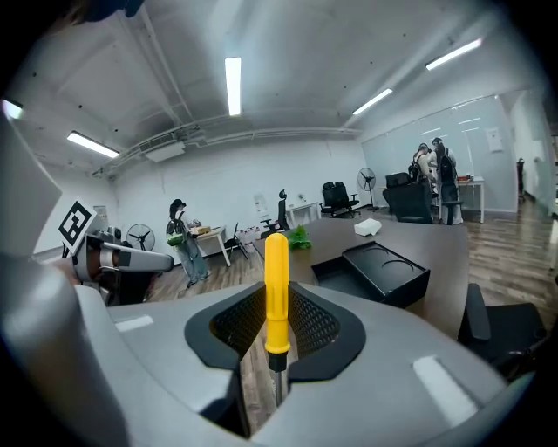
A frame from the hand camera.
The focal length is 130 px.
From the viewpoint of this photo, the screwdriver at (275, 292) is 0.10 meters away.
The distance from the camera to pixel (329, 175) is 3.72 meters.
Judging by eye, pixel (190, 109) is 1.85 meters from the camera.
The range from the camera to pixel (246, 220) is 3.31 meters.
Pixel (248, 237) is more remote from the camera than pixel (280, 283) by 2.97 meters.
